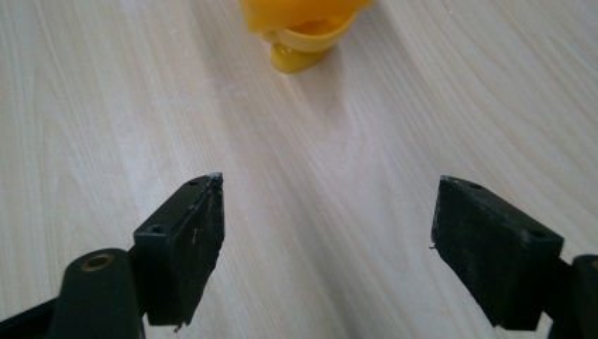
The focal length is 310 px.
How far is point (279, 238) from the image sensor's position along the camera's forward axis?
0.186 m

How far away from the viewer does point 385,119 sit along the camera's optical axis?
21.0cm

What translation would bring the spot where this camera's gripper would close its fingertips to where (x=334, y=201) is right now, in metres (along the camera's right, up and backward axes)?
(0.014, -0.014, -0.080)

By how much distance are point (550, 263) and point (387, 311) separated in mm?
125

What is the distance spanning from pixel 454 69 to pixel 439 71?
0.038ft

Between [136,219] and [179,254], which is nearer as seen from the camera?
[179,254]

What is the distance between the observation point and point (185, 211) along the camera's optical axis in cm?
7.4

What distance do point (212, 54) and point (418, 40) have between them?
15.4 centimetres

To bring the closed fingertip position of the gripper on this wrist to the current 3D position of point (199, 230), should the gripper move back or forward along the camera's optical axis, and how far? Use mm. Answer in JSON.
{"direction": "back", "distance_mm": 33}

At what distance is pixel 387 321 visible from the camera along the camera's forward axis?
173mm

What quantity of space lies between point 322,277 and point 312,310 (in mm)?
19

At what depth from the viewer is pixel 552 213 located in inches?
7.57

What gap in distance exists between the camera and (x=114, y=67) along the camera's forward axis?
0.222m

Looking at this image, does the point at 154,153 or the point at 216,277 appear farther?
the point at 154,153

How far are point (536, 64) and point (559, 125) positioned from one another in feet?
0.161

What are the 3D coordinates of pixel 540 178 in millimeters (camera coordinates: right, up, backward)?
(159, -6, -199)

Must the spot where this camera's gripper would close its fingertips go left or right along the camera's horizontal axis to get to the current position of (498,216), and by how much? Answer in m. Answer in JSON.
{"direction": "right", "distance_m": 0.039}

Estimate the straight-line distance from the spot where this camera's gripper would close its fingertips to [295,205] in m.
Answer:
0.082

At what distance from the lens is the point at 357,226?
0.617 ft

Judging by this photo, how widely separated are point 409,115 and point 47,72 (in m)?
0.261

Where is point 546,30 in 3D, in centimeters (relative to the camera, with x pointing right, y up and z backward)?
(19.1, 10.7, -23.4)

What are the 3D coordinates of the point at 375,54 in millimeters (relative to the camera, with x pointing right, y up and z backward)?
(57, 85, -226)

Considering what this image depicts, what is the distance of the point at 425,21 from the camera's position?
0.771 ft

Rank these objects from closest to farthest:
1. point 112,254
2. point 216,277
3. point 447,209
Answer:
point 112,254
point 447,209
point 216,277

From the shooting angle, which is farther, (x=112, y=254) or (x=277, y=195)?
(x=277, y=195)

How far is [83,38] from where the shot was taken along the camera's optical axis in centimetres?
22.9

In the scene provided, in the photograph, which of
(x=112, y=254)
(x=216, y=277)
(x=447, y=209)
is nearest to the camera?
(x=112, y=254)
